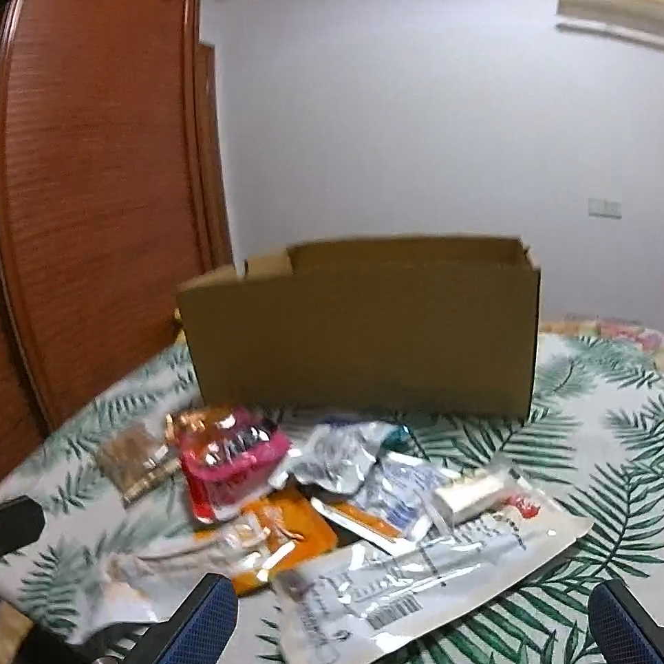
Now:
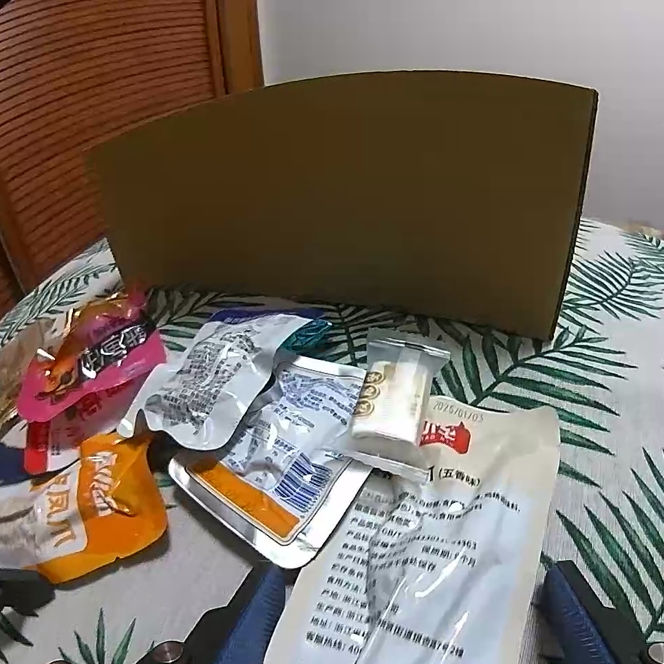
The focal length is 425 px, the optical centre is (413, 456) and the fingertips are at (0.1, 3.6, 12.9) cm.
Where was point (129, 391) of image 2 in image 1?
[267, 468]
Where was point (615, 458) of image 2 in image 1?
[578, 470]
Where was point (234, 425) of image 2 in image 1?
[358, 482]
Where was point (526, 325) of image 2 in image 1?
[512, 411]
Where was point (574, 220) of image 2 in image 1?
[534, 345]
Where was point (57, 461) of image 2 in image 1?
[221, 513]
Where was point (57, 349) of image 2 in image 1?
[196, 440]
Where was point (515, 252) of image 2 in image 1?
[502, 369]
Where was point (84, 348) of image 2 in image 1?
[221, 439]
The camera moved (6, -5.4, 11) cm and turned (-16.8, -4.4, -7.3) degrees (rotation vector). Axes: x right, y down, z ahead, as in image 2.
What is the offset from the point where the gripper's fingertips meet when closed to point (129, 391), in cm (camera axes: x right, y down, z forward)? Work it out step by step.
Match in image 1: (267, 468)
Lens distortion: too large to triangulate
Depth ≈ 16.0 cm
Right of the camera ≈ -12.9 cm
Down from the camera ≈ -2.9 cm
From the fingertips = (right, down, depth) − fingertips = (-12.9, -2.9, 16.0) − (0.1, 3.6, 12.9) = (-13.0, -6.5, 3.1) cm
Between the fingers? no
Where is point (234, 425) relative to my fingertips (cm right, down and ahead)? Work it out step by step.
Match in image 1: (358, 482)
Lens distortion: too large to triangulate
Depth ≈ 13.9 cm
Right of the camera ≈ -6.2 cm
Down from the camera ≈ -1.1 cm
From the fingertips = (right, down, depth) − fingertips = (-6.2, -1.1, 13.9) − (0.1, 3.6, 12.9) = (-6.3, -4.7, 1.0) cm
Between the fingers? no
